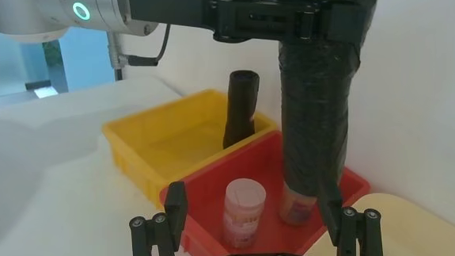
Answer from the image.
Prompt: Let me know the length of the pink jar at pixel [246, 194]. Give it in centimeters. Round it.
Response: Approximately 9 cm

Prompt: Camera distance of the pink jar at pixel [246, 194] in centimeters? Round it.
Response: Approximately 37 cm

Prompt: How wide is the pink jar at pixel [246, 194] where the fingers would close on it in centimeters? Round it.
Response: Approximately 4 cm

